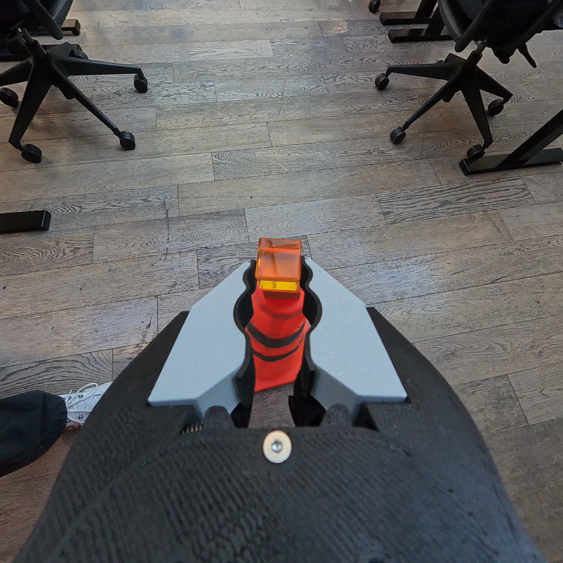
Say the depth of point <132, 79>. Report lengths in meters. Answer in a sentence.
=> Looking through the camera, point <132, 79> is about 1.241 m away.
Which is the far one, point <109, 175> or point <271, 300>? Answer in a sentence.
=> Between point <109, 175> and point <271, 300>, the greater distance from the camera belongs to point <109, 175>.
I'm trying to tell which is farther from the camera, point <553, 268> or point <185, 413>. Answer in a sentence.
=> In terms of distance to the camera, between point <553, 268> and point <185, 413> the larger belongs to point <553, 268>.
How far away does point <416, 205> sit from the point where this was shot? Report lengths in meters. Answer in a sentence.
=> Looking through the camera, point <416, 205> is about 1.080 m away.
